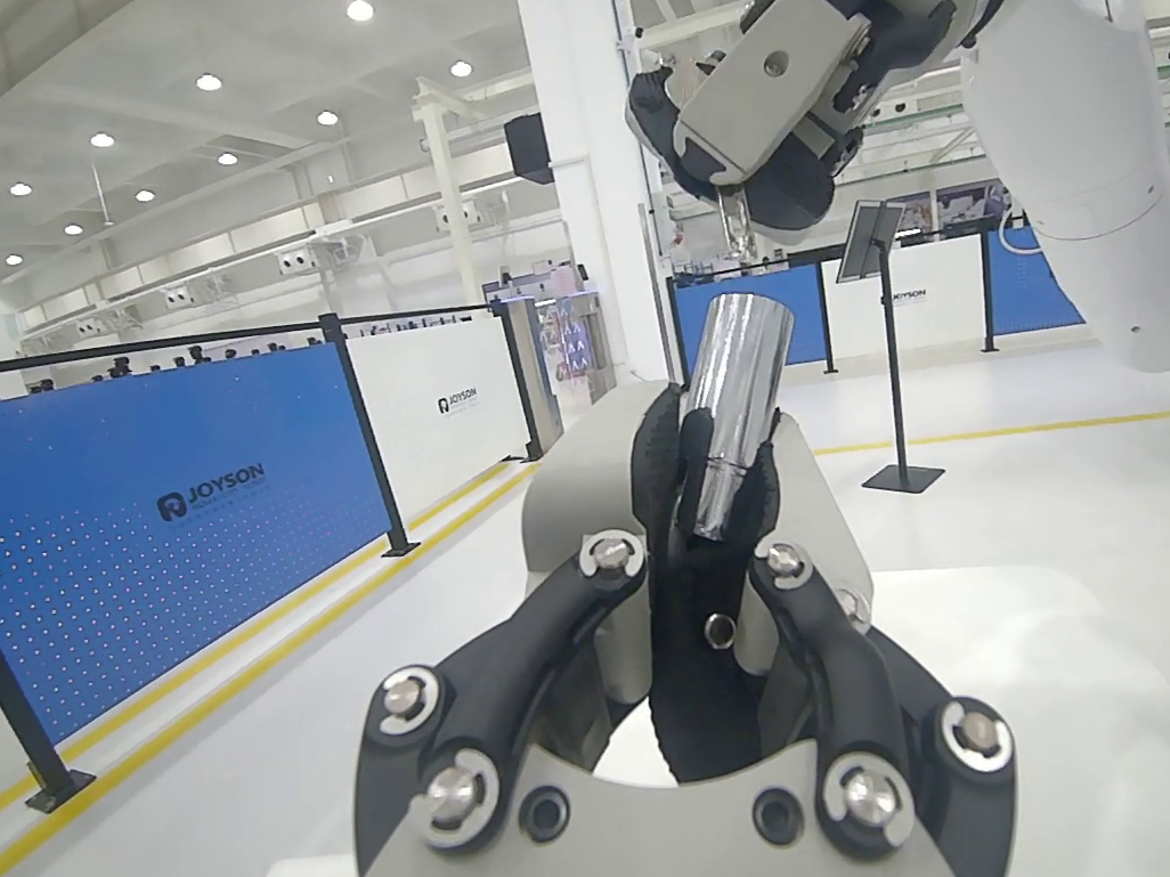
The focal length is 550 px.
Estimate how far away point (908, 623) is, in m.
0.537
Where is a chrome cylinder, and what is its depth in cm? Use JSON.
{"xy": [747, 331], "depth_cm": 11.4}
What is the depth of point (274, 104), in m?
4.719
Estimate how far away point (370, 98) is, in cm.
506.6
